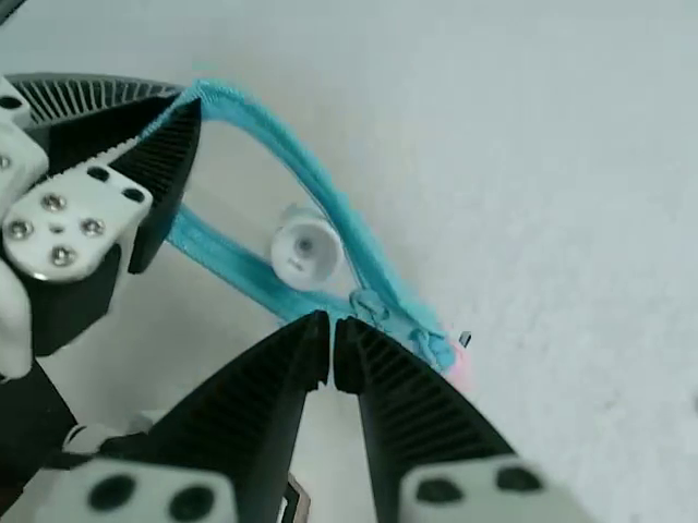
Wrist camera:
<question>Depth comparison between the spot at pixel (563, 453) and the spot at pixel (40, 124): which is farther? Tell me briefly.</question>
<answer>The spot at pixel (563, 453) lies farther out.</answer>
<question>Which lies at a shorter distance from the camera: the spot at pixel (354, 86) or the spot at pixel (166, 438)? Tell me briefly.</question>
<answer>The spot at pixel (166, 438) is nearer the lens.</answer>
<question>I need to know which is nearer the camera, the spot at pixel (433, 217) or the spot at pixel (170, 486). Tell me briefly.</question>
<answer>It looks like the spot at pixel (170, 486) is nearer.</answer>
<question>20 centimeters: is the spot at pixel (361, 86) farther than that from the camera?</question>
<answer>Yep.</answer>
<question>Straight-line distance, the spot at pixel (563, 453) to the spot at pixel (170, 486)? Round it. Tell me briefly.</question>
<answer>29 centimeters or so.</answer>
